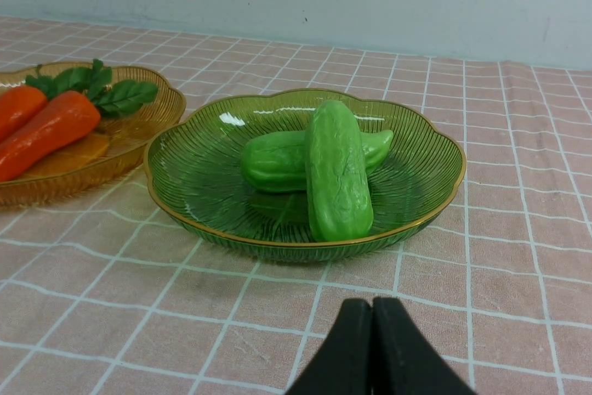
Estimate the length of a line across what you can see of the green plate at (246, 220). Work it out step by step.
Actual size ≈ 23.8 cm
Opposite edges: (149, 193), (465, 157)
Apparent size = √((465 - 149)² + (193 - 157)²) = 318 px
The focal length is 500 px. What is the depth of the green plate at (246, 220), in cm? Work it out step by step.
Distance = focal length × actual size / apparent size = 500 × 23.8 / 318 = 37.4 cm
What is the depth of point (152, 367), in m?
0.271
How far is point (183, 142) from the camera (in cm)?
42.9
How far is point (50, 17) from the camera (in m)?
0.813
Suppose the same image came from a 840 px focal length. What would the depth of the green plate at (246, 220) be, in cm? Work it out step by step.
Distance = focal length × actual size / apparent size = 840 × 23.8 / 318 = 62.9 cm
